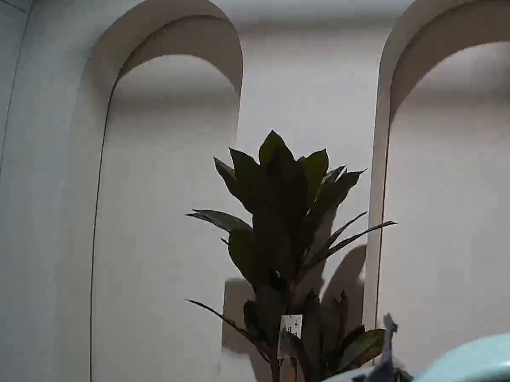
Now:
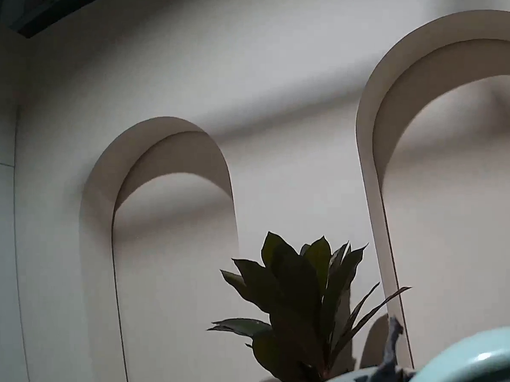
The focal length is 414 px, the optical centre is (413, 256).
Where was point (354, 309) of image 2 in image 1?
[335, 231]
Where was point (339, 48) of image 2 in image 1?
out of view
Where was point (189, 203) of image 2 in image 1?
[195, 88]
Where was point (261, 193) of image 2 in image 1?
[271, 95]
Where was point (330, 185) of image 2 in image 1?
[341, 105]
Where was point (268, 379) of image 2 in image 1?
[235, 277]
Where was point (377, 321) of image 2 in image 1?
[355, 248]
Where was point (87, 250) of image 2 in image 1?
[82, 112]
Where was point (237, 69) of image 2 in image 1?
out of view
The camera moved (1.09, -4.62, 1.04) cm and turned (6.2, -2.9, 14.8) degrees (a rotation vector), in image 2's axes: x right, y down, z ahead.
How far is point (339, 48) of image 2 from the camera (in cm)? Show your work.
Match in image 1: out of view, so can't triangulate
Depth ≈ 152.2 cm
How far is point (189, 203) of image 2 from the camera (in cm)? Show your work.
Match in image 1: (195, 88)
Lens distortion: too large to triangulate
Depth ≈ 179.2 cm
